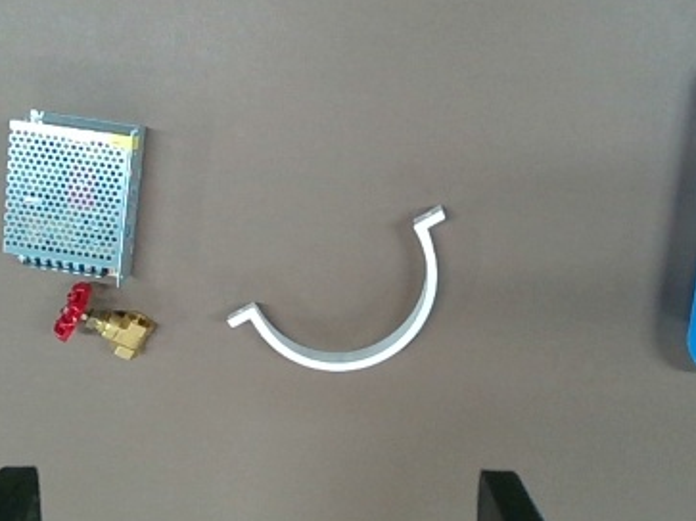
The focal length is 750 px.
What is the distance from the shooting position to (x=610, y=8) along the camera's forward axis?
0.579 meters

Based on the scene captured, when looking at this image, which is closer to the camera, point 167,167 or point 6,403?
point 167,167

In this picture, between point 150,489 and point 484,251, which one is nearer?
point 484,251

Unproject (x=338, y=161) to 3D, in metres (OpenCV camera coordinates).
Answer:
(-0.008, -0.081, 0.608)

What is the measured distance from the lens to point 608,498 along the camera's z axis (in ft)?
2.221

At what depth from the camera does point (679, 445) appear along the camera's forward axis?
0.665 m

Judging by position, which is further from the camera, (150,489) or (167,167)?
(150,489)

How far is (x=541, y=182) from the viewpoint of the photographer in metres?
0.611

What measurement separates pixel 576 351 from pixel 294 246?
255 millimetres

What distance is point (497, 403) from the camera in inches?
25.83

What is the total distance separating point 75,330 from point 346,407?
24.7 centimetres

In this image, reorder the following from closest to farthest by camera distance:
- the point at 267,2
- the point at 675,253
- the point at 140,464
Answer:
the point at 267,2 < the point at 675,253 < the point at 140,464

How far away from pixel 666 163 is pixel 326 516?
421 mm

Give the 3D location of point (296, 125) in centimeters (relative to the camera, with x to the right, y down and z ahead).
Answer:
(-4.3, -11.0, 60.1)

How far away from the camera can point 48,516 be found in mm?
686

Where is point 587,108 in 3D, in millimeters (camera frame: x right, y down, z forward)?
(190, -122, 597)

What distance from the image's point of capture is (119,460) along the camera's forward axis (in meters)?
0.672

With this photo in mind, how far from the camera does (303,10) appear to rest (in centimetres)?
58.0

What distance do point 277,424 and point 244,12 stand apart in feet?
1.158

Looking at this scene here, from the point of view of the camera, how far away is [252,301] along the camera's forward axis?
2.088ft

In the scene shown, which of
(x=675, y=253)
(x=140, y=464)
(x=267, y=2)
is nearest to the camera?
(x=267, y=2)

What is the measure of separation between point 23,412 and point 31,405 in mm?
11

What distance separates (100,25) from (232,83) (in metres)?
0.117
